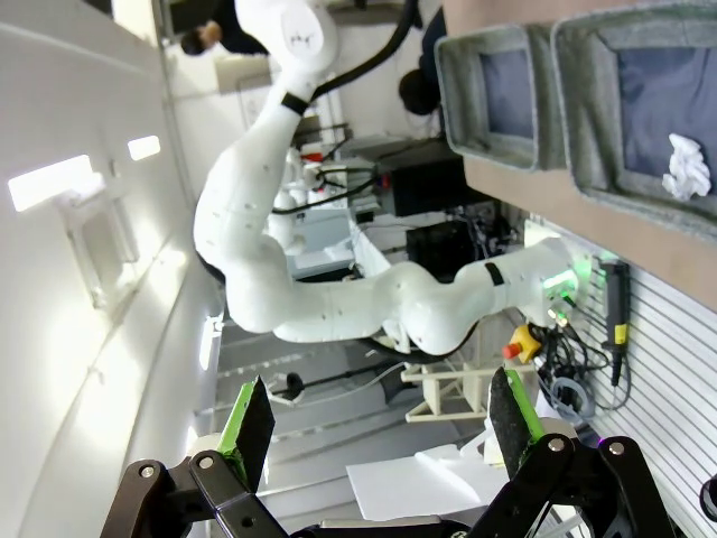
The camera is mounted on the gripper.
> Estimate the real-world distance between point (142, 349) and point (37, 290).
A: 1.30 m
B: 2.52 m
A: 1.30 m
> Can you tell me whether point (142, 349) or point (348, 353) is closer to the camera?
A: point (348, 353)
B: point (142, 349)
B: point (142, 349)
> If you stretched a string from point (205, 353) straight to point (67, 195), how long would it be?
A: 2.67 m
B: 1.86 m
A: 2.67 m
